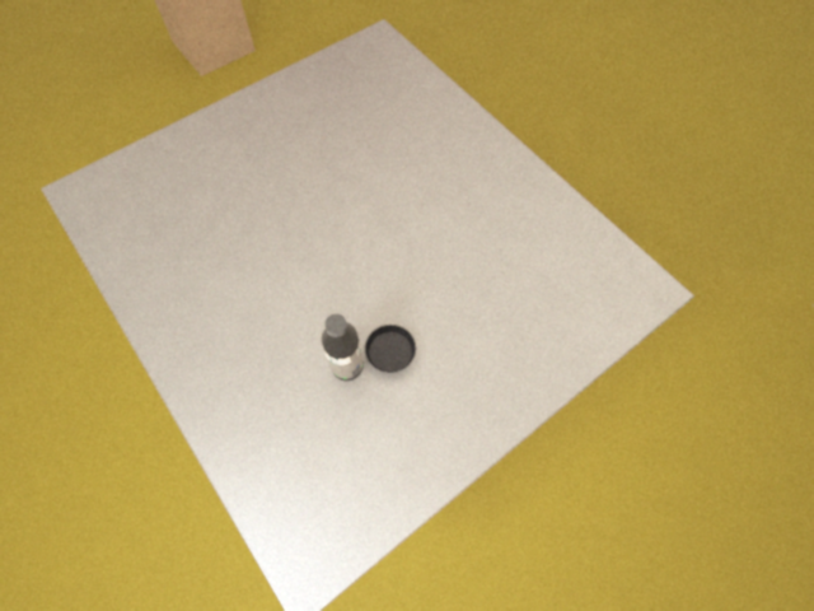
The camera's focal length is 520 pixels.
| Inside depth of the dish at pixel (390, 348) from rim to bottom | 2 cm |
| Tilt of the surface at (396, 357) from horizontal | 0 deg |
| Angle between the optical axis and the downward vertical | 26 deg |
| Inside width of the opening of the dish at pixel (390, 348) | 8 cm |
